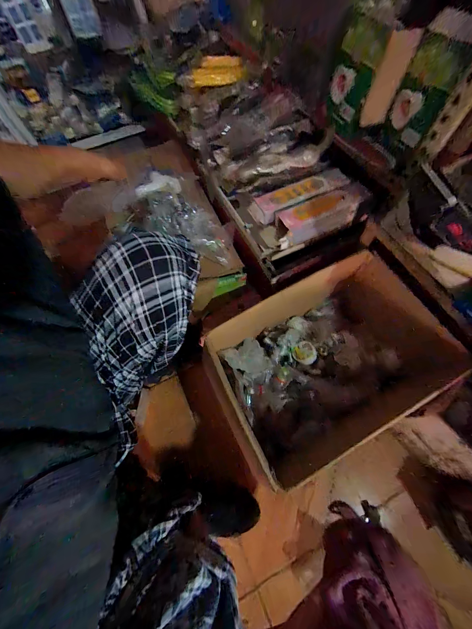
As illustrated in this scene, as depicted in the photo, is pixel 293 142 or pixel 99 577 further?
pixel 293 142

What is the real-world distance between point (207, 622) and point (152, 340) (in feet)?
0.936

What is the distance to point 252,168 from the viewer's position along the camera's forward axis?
1.742 feet

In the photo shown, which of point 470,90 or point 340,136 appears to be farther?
point 340,136

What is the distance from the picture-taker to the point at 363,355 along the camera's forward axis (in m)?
0.607

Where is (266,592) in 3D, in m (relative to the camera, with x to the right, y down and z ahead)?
(0.063, 0.579, 0.487)

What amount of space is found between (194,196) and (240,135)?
17.4 cm

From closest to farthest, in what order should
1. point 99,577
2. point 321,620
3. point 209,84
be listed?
point 99,577
point 321,620
point 209,84

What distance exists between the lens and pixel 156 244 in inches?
12.52

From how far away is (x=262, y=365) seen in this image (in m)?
0.581

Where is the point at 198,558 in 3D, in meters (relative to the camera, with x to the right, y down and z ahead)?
(-0.037, 0.235, 0.225)

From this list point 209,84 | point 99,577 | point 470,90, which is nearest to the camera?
point 99,577

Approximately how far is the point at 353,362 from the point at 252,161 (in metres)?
0.551

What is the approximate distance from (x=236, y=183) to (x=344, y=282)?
1.261ft

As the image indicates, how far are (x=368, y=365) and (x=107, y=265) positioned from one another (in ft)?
2.005

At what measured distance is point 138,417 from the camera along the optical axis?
63.4cm

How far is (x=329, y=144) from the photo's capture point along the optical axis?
0.556 metres

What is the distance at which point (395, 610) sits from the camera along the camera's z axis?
0.242 meters

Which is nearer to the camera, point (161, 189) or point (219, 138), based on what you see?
point (161, 189)

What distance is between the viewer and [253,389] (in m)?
0.572

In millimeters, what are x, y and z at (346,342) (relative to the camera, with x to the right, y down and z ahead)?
(297, 74, 630)

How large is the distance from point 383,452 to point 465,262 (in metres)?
0.494

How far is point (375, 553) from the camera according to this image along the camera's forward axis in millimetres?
281
